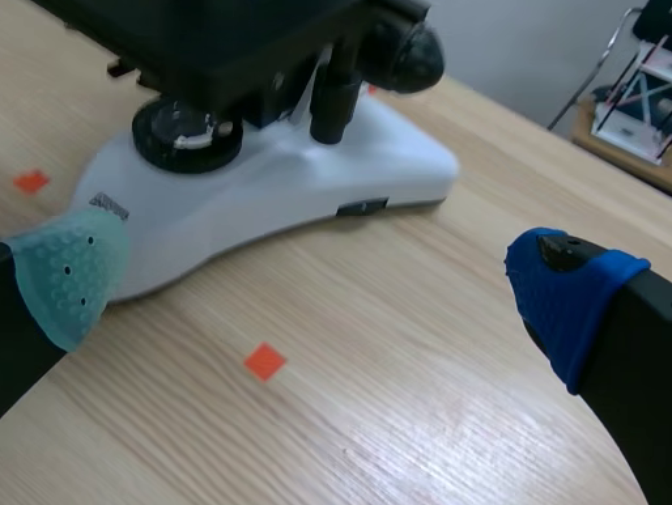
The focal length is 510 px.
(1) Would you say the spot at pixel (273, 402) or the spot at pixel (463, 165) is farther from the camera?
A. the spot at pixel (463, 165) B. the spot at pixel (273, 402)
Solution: A
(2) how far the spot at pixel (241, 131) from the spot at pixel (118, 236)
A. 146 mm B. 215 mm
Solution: B
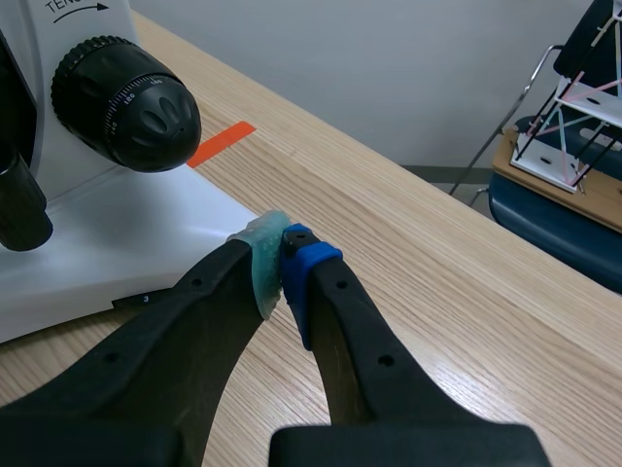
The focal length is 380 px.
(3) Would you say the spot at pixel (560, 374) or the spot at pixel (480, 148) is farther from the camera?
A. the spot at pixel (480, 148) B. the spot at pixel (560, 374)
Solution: A
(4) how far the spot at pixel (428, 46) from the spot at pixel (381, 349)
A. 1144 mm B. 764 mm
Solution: A
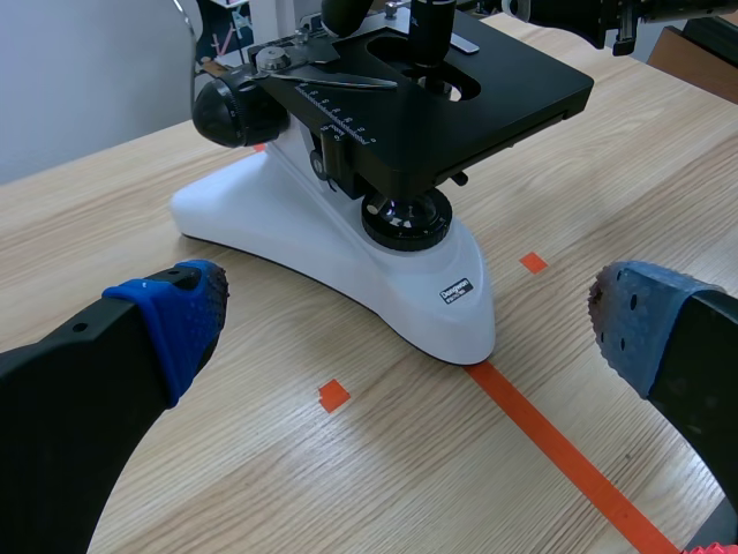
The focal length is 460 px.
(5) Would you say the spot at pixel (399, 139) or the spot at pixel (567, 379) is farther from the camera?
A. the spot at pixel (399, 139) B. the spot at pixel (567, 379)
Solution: B
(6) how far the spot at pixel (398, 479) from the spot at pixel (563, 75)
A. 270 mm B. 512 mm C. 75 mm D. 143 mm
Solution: A
